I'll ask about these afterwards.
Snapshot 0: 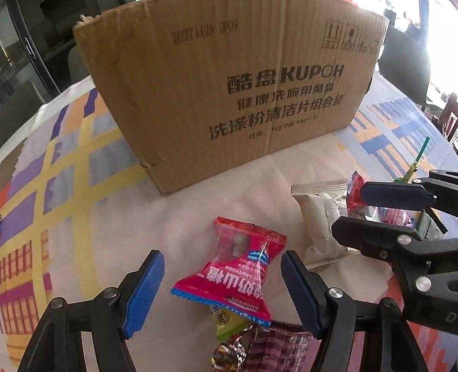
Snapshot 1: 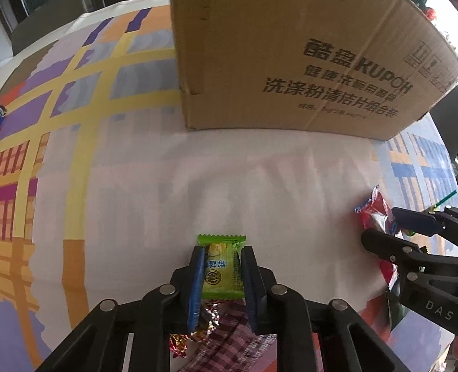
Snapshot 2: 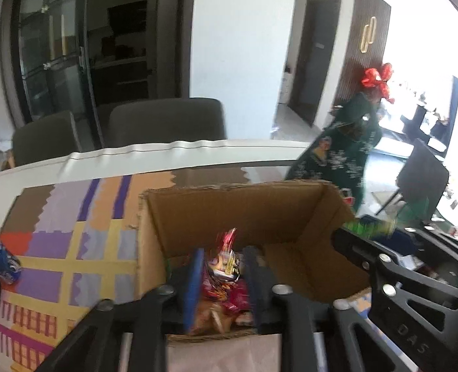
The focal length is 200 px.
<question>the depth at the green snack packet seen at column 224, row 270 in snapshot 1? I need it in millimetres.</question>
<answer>104</answer>
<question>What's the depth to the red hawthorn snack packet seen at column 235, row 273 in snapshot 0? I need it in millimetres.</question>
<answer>102</answer>
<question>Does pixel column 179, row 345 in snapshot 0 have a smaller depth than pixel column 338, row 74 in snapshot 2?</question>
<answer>yes</answer>
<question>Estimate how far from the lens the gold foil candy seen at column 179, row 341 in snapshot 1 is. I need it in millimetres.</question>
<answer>94</answer>
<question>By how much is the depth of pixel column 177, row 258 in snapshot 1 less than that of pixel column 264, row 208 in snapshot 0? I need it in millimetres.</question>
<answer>38</answer>
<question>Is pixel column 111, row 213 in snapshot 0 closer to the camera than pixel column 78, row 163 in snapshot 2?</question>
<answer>yes</answer>
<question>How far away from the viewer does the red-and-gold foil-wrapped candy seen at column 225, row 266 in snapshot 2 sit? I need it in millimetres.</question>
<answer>103</answer>
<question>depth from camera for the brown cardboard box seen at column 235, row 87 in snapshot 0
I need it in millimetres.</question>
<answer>108</answer>
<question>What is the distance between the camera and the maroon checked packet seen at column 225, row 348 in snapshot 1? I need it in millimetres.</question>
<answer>97</answer>
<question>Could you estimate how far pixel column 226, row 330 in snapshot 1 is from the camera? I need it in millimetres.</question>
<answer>102</answer>
